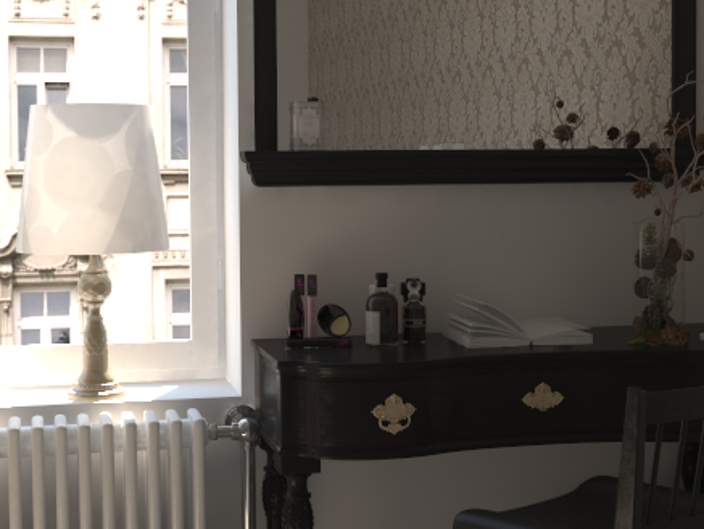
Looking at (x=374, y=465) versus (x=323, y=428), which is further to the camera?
(x=374, y=465)

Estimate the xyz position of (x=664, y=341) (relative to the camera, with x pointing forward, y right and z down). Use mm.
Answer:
(3048, 670, 163)

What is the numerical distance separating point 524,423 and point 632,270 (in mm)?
458

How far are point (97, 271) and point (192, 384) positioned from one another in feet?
1.24

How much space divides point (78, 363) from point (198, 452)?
49cm

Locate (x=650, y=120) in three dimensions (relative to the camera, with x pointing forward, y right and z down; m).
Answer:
(3.35, 0.70, -0.34)

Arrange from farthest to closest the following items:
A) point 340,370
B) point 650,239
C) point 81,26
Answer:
point 81,26 > point 650,239 > point 340,370

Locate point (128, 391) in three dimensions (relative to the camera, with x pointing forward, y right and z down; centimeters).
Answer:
(327, -51, 29)

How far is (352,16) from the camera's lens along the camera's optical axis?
317cm

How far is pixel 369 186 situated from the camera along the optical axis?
10.6ft

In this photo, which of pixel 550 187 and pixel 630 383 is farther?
pixel 550 187

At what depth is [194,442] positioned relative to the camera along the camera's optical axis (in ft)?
9.89

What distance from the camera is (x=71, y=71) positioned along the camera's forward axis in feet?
10.8

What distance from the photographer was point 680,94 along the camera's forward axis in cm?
336

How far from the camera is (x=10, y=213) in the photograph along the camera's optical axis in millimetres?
3297

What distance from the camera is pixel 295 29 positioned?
315 centimetres

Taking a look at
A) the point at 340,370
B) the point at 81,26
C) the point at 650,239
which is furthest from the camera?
the point at 81,26

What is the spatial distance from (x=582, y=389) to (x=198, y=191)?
1034 mm

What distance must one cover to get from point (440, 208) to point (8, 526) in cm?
119

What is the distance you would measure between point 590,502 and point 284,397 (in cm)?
63

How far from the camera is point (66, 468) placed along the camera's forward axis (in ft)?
9.70

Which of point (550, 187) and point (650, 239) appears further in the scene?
point (550, 187)

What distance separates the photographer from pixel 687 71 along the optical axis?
3.35 metres
